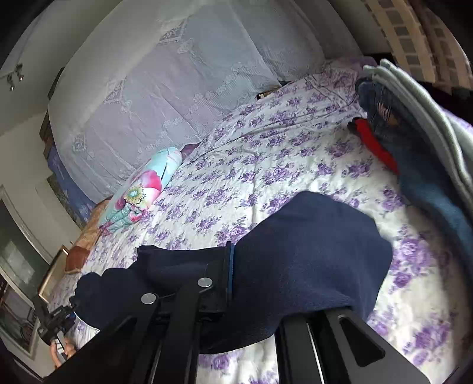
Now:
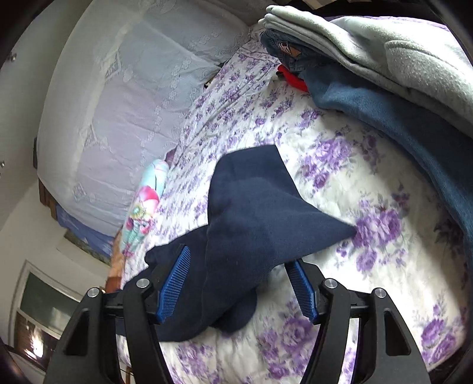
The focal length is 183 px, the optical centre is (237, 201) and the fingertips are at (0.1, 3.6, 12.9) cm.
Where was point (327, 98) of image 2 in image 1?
[426, 198]
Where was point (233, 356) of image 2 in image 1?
out of view
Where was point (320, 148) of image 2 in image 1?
[406, 245]
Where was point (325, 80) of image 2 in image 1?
[424, 175]
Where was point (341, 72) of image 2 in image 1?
[443, 178]
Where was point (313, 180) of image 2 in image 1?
[395, 276]
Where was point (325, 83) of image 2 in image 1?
[423, 178]
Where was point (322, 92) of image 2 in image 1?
[418, 185]
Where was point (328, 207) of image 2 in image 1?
[404, 308]
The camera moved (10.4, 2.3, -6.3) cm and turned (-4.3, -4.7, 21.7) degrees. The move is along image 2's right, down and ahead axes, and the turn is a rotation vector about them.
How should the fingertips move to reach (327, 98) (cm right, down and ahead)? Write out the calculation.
Match in image 1: (426, 198)
Lens distortion: too large to triangulate
Estimated depth ≈ 15.9 cm
Right of the camera ≈ 9.9 cm
Down from the camera ≈ -11.3 cm
Offset = (right, down, depth) - fingertips = (9.9, -11.3, 15.9) - (0.1, 3.6, 12.9) = (9.8, -14.9, 3.0) cm
Between the fingers? no
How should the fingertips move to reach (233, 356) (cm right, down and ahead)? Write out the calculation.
Match in image 1: out of view, so can't triangulate
Estimated depth ≈ 13.4 cm
Right of the camera ≈ -0.4 cm
Down from the camera ≈ 15.7 cm
Offset = (right, down, depth) - fingertips = (-0.4, 15.7, 13.4) - (0.1, 3.6, 12.9) = (-0.5, 12.1, 0.5) cm
Between the fingers? no
